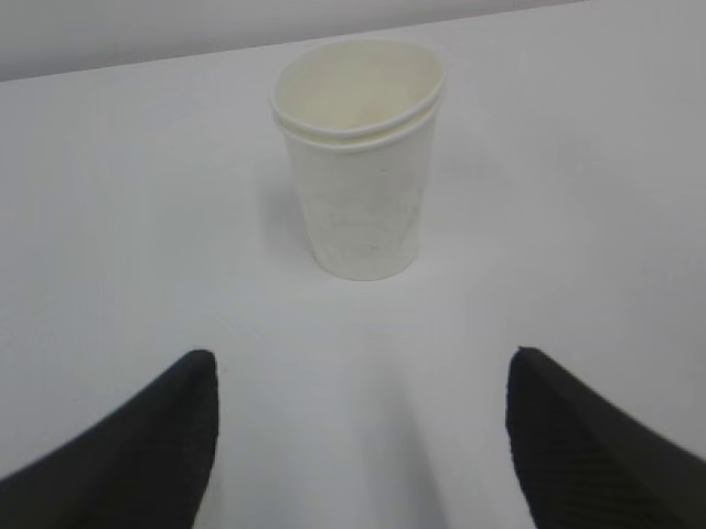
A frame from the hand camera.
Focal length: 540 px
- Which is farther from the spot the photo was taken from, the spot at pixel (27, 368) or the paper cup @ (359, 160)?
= spot at pixel (27, 368)
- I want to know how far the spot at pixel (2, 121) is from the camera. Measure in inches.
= 14.8
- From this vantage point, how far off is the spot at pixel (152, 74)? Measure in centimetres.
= 41.8
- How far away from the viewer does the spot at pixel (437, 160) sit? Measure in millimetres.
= 322
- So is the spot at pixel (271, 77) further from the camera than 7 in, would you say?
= Yes
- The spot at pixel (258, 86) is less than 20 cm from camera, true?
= No
